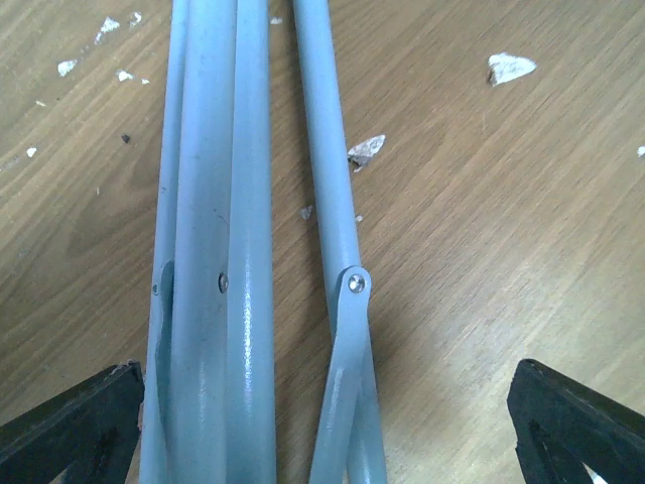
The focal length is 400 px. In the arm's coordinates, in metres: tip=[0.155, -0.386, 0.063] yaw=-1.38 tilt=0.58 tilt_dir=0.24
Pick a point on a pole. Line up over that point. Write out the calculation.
Pole: pixel (249, 358)
Going straight down, the gripper lands at: (327, 368)
Gap right in the image ≈ -0.023 m
Gap up in the image ≈ 0.004 m
Image right, in the arm's axes = (cos(yaw), sin(yaw)) = (cos(-1.38), sin(-1.38)) = (0.190, -0.982)
Image up, in the arm's axes = (-sin(yaw), cos(yaw)) = (0.982, 0.190)
Move = gap right · image right + gap up · image up = -0.023 · (0.190, -0.982) + 0.004 · (0.982, 0.190) = (0.000, 0.023) m
Target = tip + move = (0.155, -0.386) + (0.000, 0.023) = (0.155, -0.363) m
Length of the move = √(0.000² + 0.023²) = 0.023 m
Lined up to begin with (within 0.02 m)? 0.023 ≥ 0.02, so no
